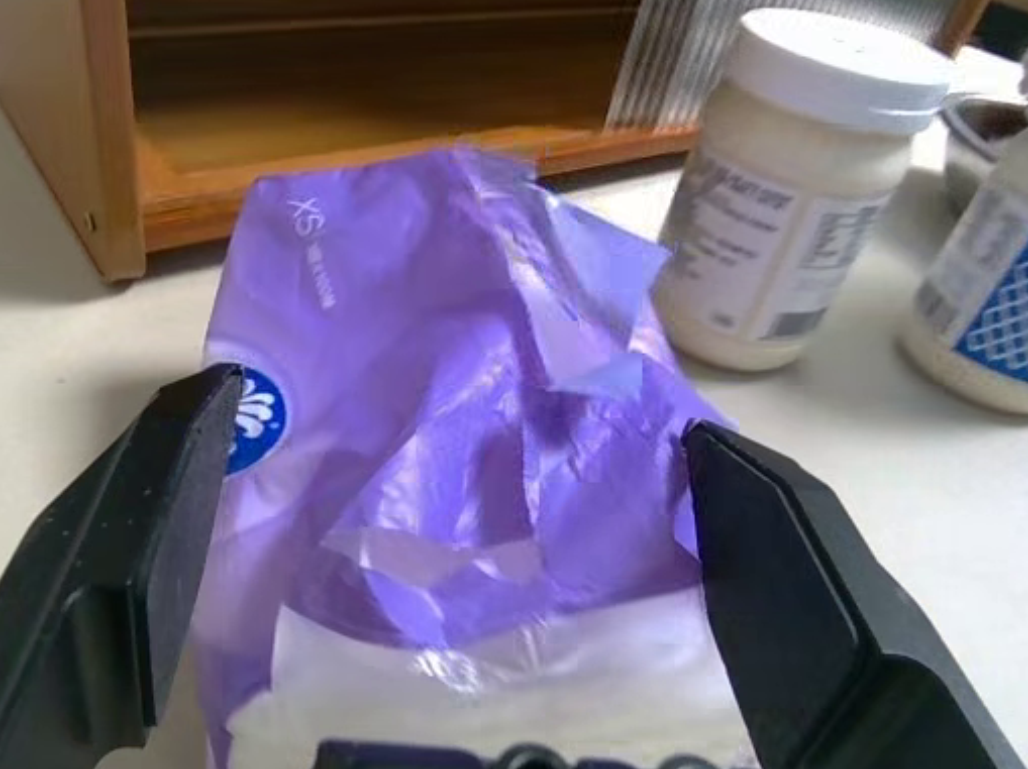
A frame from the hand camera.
Operator: Give your best guess for how wide the jar at [823, 99] is. [millimeters]
Robot: 50 mm
Operator: Give me the longest visible dimension of the jar at [823, 99]. [millimeters]
Robot: 101 mm
